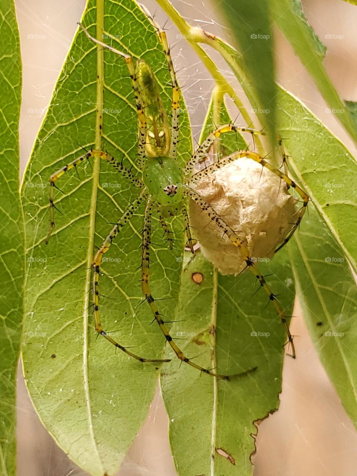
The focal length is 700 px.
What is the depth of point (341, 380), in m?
0.09
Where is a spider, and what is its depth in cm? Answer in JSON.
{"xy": [168, 190], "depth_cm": 8.5}
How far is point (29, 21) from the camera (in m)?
0.09
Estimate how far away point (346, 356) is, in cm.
8.7
